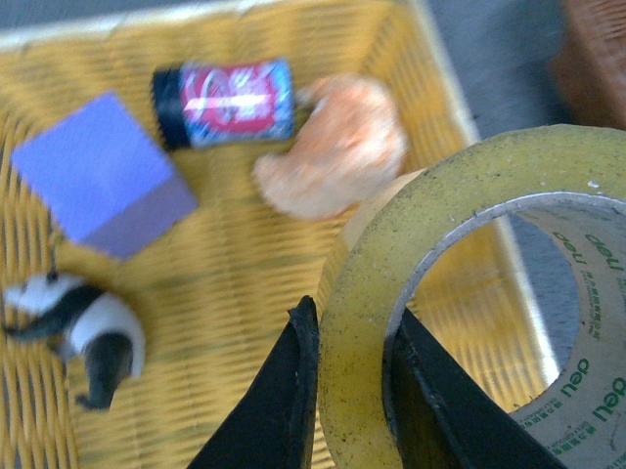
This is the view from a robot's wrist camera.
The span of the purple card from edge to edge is two inches.
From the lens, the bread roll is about eight inches away.
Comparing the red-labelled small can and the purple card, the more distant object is the red-labelled small can.
